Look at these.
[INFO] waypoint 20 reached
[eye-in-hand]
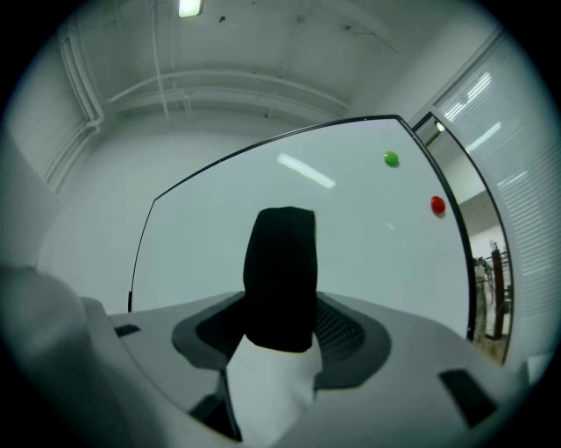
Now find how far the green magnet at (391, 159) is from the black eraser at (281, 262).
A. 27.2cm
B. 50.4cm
A. 27.2cm
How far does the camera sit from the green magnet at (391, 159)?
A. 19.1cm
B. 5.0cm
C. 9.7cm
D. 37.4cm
A. 19.1cm
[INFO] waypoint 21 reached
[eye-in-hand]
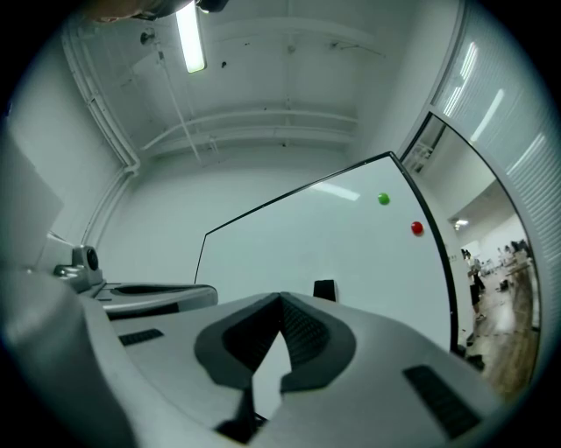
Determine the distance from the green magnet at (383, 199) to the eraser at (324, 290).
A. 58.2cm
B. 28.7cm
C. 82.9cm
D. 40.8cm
B. 28.7cm
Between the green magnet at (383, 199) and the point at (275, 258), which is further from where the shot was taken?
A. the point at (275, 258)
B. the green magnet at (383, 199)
A. the point at (275, 258)
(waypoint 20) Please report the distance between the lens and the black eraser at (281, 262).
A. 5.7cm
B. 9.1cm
B. 9.1cm
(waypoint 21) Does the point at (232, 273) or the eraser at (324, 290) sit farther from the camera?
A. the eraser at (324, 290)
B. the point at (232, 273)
B. the point at (232, 273)
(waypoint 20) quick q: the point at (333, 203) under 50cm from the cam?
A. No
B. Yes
B. Yes
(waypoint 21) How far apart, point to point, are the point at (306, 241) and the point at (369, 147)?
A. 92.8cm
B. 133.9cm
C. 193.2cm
C. 193.2cm
